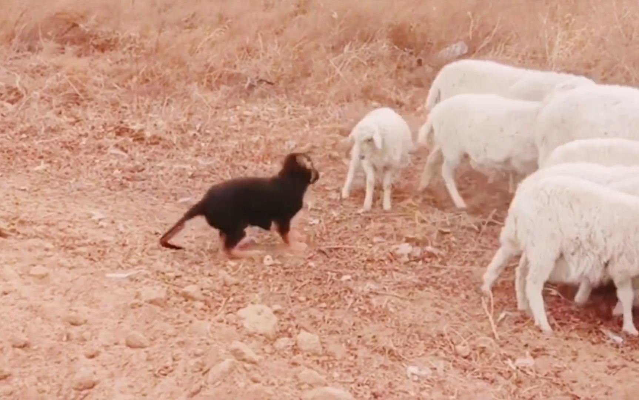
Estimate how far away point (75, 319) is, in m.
3.84
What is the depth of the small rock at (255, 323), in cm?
400.0
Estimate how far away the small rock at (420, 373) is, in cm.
377.9
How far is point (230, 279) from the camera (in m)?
4.41
